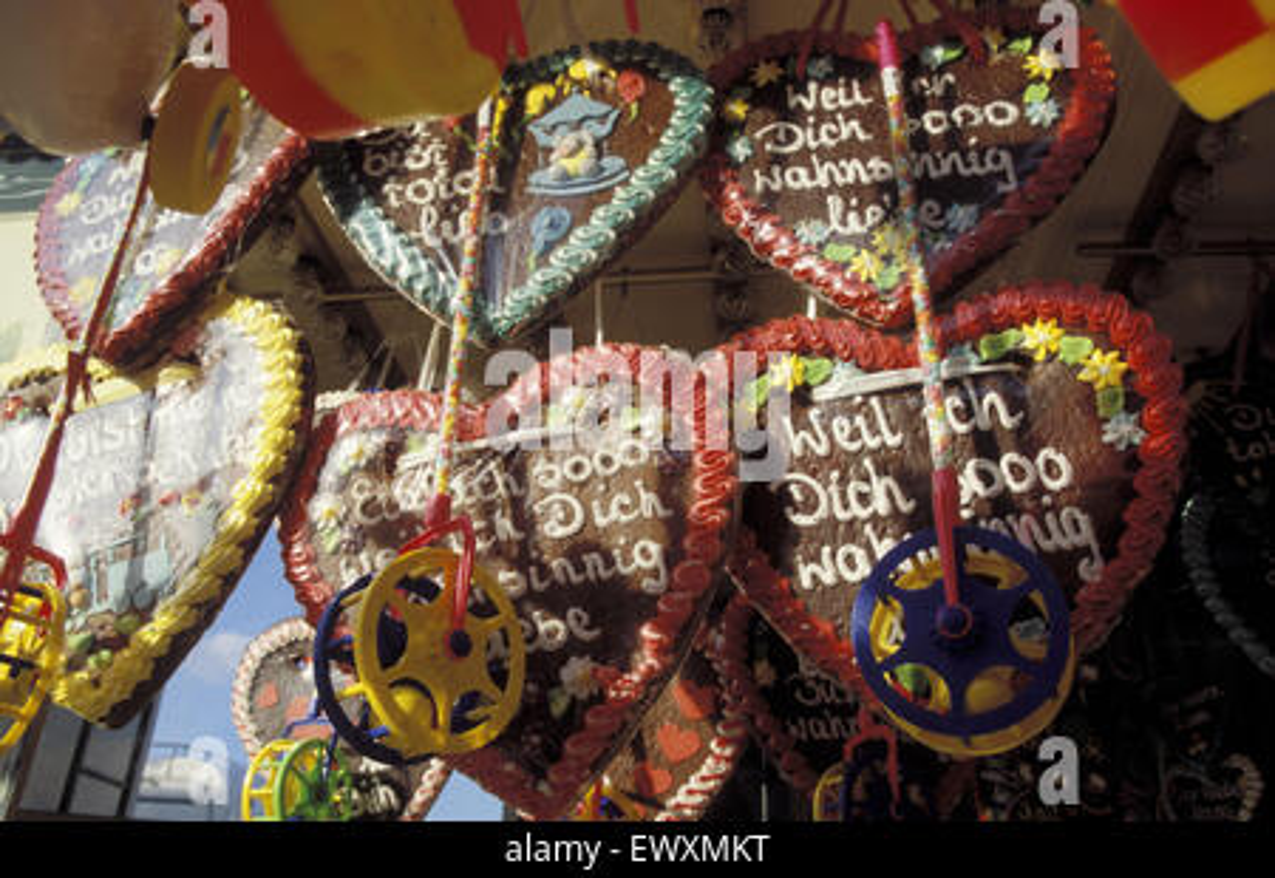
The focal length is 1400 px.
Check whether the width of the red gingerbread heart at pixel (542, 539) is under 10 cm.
No.
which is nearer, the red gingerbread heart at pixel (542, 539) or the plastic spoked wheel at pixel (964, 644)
The plastic spoked wheel.
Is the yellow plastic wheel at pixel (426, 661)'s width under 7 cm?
No.
